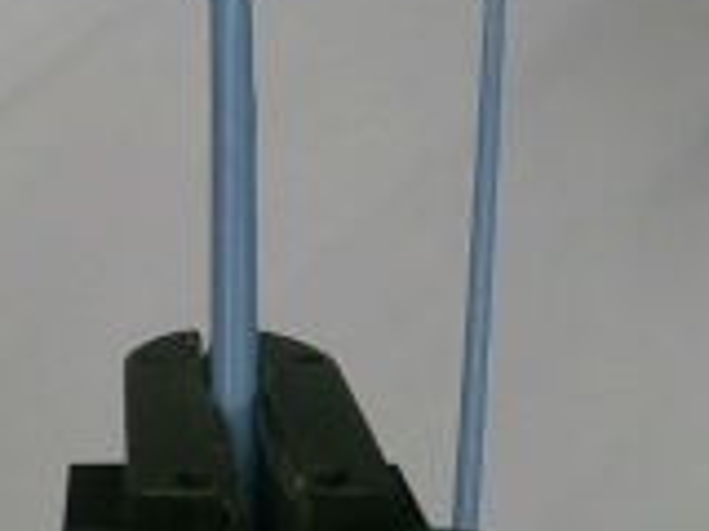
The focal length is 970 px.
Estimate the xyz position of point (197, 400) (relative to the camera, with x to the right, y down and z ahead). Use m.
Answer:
(-0.015, 0.013, 0.090)

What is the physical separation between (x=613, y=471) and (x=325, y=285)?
0.377 feet

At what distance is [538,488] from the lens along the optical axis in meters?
0.333

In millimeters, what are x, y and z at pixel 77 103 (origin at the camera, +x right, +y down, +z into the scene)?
(-115, -68, 394)

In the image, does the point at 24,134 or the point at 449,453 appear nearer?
the point at 449,453

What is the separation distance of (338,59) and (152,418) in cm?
35.1

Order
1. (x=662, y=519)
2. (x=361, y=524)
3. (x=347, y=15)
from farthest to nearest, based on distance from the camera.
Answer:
(x=347, y=15) > (x=662, y=519) > (x=361, y=524)

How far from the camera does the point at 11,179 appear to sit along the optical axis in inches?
14.59

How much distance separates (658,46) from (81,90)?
23.8 cm

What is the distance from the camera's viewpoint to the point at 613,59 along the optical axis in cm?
43.7

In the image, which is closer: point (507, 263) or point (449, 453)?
point (449, 453)

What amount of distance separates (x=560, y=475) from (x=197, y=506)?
278 millimetres

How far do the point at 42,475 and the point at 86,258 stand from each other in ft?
0.288

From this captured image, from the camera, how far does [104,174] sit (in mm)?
377

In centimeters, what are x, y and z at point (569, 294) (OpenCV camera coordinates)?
(7.4, 1.1, 37.4)

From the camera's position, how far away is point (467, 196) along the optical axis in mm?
393

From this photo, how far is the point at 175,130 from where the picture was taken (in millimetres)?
393

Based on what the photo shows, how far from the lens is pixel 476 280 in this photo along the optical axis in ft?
1.211

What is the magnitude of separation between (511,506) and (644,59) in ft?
0.674

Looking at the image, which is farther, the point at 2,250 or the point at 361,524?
the point at 2,250

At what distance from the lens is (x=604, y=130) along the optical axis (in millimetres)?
417

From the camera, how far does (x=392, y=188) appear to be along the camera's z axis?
0.390 m

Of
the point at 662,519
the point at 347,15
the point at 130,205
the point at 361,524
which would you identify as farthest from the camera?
the point at 347,15
